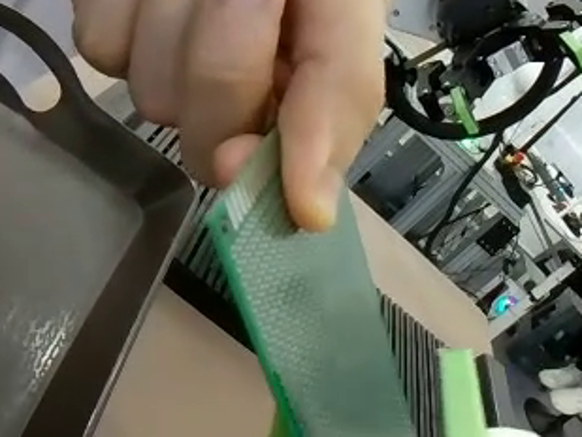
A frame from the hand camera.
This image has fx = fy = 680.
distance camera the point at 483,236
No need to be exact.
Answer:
approximately 2.5 m
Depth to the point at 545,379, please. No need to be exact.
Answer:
approximately 3.1 m
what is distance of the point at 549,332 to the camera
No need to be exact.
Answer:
approximately 3.3 m
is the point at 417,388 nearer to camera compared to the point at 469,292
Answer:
yes
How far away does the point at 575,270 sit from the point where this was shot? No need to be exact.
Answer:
approximately 2.6 m
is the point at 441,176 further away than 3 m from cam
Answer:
no
